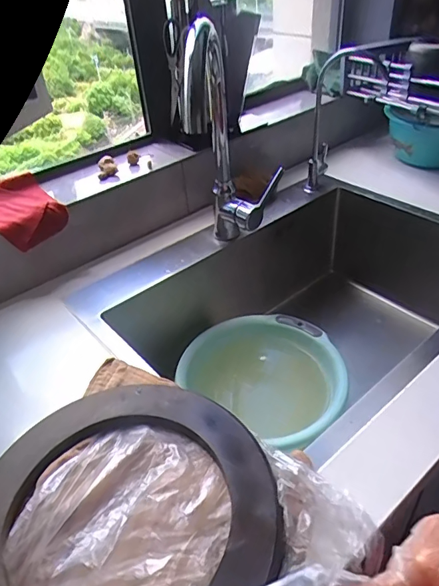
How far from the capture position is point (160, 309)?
991 mm

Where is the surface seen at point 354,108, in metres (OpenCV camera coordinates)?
(0.300, -0.408, 1.004)

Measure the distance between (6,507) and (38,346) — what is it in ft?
1.09

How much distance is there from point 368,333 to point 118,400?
595 millimetres

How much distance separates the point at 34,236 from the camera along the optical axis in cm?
67.3

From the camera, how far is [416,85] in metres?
0.81

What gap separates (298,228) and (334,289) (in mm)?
180

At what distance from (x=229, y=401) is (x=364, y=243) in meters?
0.43

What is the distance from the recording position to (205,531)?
403mm

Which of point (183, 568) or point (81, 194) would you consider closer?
point (183, 568)

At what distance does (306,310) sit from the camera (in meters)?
0.97

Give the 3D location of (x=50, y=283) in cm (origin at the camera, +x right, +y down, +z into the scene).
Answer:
(-27.0, -1.5, 72.2)

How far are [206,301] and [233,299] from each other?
5.8 centimetres

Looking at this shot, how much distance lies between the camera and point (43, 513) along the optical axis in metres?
0.41

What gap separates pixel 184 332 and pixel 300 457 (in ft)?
1.94

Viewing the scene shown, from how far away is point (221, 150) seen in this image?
0.71 metres

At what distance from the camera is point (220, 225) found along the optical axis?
2.563 feet

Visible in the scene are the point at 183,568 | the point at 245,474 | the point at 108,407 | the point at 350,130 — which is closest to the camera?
the point at 183,568

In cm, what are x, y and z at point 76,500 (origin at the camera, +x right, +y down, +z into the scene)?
(-13.4, 19.3, 42.2)

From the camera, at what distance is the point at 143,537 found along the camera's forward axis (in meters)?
0.40

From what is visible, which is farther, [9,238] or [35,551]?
[9,238]

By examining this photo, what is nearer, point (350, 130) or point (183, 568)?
point (183, 568)

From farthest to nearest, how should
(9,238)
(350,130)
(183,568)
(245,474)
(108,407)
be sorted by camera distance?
(350,130), (9,238), (108,407), (245,474), (183,568)
